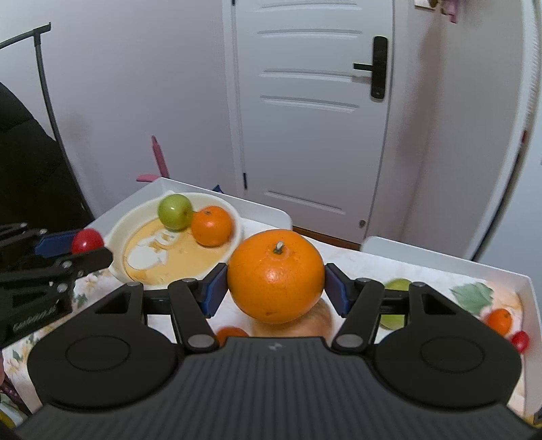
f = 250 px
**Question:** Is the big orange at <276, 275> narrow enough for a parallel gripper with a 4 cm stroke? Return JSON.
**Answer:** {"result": false}

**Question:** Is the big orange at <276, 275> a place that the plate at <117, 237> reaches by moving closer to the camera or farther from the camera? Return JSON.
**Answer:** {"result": "closer"}

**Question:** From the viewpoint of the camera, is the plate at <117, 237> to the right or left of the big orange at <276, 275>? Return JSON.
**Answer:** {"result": "left"}

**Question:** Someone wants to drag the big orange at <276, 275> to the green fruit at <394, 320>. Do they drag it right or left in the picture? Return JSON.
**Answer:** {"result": "right"}

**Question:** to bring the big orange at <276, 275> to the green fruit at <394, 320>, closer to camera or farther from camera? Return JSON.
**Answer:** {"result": "farther"}

